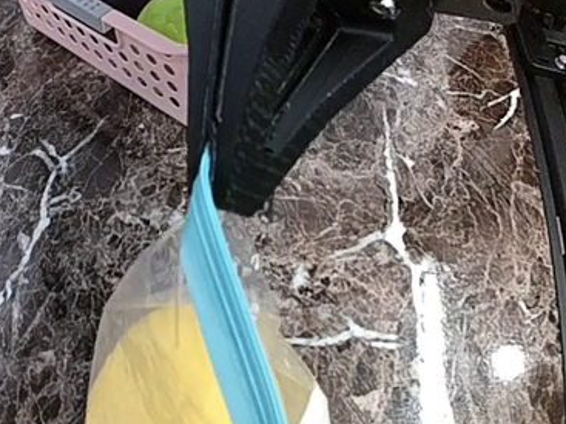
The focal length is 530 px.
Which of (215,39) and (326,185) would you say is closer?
(215,39)

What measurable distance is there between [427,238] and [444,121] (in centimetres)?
10.0

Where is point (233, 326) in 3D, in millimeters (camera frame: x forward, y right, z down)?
(104, -10, 23)

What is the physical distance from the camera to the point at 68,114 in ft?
1.130

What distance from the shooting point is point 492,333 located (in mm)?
293

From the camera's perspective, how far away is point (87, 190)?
12.46 inches

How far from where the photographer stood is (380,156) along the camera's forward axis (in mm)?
349

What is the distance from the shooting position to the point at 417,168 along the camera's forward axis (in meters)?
0.347

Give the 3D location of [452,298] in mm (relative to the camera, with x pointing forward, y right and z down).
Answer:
(303, 101, 51)

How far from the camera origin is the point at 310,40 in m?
0.135

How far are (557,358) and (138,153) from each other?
0.969 ft

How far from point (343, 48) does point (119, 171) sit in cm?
22.6

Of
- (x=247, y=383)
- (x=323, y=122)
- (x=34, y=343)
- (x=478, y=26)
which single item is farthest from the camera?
(x=478, y=26)

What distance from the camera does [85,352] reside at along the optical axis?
26.7 centimetres

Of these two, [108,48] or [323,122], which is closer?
[323,122]

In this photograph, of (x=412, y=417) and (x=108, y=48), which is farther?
(x=108, y=48)

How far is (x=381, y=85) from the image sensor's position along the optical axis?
38.2 cm

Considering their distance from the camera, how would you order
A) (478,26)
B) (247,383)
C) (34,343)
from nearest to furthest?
(247,383) < (34,343) < (478,26)

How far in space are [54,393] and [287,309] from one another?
0.137m

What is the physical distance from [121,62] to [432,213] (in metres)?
0.226

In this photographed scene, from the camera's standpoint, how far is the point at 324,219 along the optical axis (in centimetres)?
32.1

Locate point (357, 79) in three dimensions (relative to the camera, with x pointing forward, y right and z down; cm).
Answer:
(13.2, 1.9, -3.4)

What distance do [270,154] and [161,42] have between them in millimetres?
180
